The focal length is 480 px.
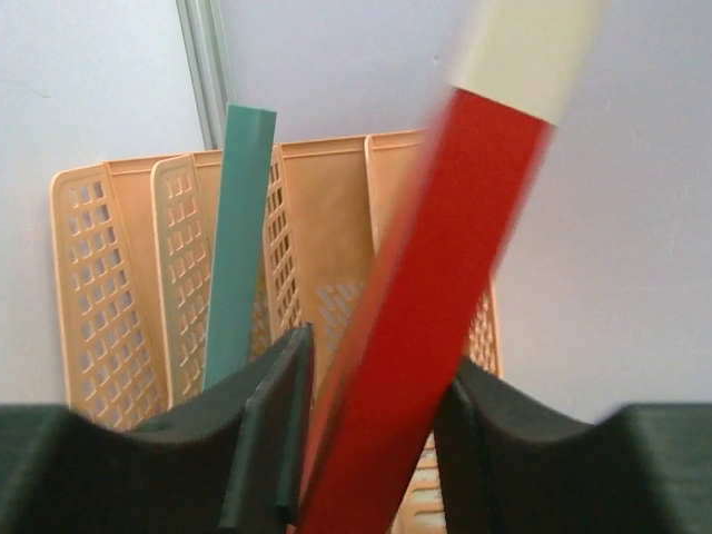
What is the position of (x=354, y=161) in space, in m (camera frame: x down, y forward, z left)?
(-0.093, 0.424, 0.001)

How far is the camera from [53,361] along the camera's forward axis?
1.354 feet

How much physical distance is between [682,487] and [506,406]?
0.053 meters

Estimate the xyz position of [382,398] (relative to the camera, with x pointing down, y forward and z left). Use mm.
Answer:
(28, 100, -6)

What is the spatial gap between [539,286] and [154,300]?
371 mm

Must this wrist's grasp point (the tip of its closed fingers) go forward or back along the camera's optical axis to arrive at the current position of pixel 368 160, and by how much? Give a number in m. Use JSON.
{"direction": "forward", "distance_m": 0.243}

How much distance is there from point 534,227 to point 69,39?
0.433 meters

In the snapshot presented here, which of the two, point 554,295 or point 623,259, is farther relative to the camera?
point 554,295

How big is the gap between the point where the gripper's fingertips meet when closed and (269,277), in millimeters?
234

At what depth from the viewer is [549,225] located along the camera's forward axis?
1.392ft

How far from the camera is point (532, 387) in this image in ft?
1.542

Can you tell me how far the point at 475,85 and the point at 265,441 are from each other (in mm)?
72

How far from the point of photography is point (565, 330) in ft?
1.450

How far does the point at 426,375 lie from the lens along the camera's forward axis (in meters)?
0.099

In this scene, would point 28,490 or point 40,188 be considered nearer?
point 28,490

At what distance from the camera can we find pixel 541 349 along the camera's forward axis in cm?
45.7

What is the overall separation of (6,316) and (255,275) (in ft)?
0.921

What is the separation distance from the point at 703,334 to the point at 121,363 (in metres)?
0.508

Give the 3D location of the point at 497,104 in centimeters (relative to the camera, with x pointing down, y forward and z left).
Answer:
(-3.0, 8.7, -2.6)

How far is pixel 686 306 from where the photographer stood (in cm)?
39.1

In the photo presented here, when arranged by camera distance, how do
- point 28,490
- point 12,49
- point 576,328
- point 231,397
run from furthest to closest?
point 576,328, point 12,49, point 231,397, point 28,490

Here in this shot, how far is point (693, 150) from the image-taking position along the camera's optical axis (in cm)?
36.1

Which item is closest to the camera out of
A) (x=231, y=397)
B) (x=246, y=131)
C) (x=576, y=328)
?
(x=231, y=397)

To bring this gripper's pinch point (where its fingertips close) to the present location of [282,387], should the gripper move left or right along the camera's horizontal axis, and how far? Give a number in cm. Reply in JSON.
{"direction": "left", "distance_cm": 1.8}

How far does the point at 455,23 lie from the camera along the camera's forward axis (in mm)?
415

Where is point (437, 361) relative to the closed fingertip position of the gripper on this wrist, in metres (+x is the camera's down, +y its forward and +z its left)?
(-0.001, -0.051, -0.013)
